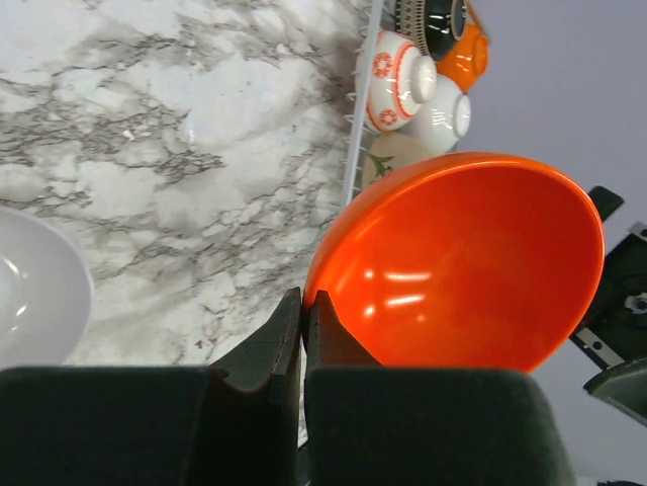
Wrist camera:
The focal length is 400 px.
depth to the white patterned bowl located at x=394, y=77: 41.9 centimetres.
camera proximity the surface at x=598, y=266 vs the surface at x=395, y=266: The surface at x=598, y=266.
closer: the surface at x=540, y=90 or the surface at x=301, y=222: The surface at x=301, y=222.
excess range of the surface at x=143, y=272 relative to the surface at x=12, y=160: 8.0 centimetres.
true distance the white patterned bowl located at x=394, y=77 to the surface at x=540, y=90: 43.4 centimetres.
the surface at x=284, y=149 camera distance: 42.6 centimetres.
